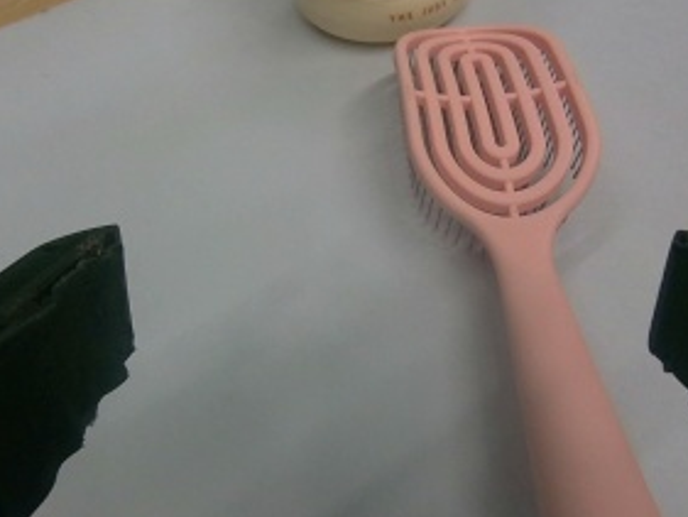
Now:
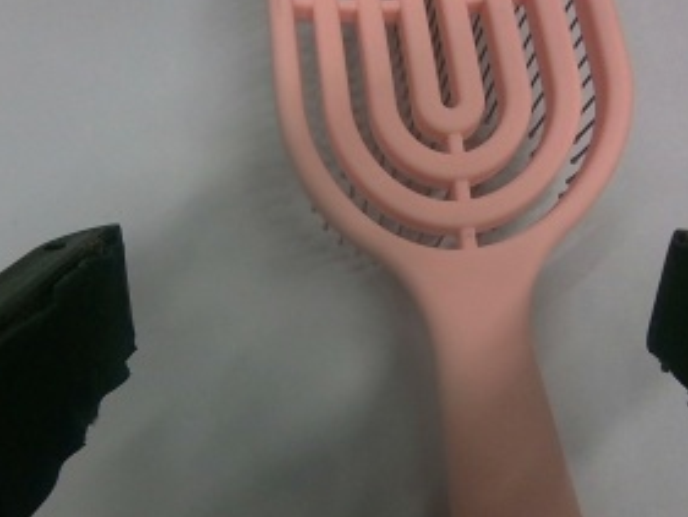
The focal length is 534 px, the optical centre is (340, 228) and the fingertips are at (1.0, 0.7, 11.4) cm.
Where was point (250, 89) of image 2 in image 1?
[375, 154]
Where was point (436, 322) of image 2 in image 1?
[498, 255]
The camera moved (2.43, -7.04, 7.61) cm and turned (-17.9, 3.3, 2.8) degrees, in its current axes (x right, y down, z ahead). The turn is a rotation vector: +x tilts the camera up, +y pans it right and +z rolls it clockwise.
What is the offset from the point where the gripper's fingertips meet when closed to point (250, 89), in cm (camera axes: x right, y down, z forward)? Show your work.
In image 1: (375, 154)
Lens distortion: small
Without the rotation = (375, 154) rotated by (17.9, -3.3, -2.8) degrees = (338, -31)
Shift in y = -31 − 89 = -120 px
Pixels from centre = -31 − 228 = -259 px
Depth = (focal length × move down − pixels from centre × move ahead) / shift = (534 × (-7.04) − (-259) × 7.61) / (-120) = (-3759.36 − (-1970.99)) / (-120) = -1788.37 / (-120) = 14.9 cm
Right of the camera = (x − centre x) × depth / focal length = (250 − 340) × 14.9 / 534 = -2.5 cm
Down from the camera = (y − centre y) × depth / focal length = (89 − 228) × 14.9 / 534 = -3.9 cm
From the fingertips = (right, down, depth) − fingertips = (-2.5, -3.9, 14.9) − (1.0, 0.7, 11.4) = (-3.5, -4.6, 3.5) cm
Between the fingers? no
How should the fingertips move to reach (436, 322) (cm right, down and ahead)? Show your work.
In image 1: (498, 255)
Lens distortion: small
Without the rotation = (498, 255) rotated by (17.9, -3.3, -2.8) degrees = (467, 78)
Shift in y = 78 − 322 = -244 px
Pixels from centre = 78 − 228 = -150 px
Depth = (focal length × move down − pixels from centre × move ahead) / shift = (534 × (-7.04) − (-150) × 7.61) / (-244) = (-3759.36 − (-1141.5)) / (-244) = -2617.86 / (-244) = 10.7 cm
Right of the camera = (x − centre x) × depth / focal length = (436 − 340) × 10.7 / 534 = 1.9 cm
Down from the camera = (y − centre y) × depth / focal length = (322 − 228) × 10.7 / 534 = 1.9 cm
From the fingertips = (right, down, depth) − fingertips = (1.9, 1.9, 10.7) − (1.0, 0.7, 11.4) = (0.9, 1.2, -0.7) cm
Between the fingers? yes
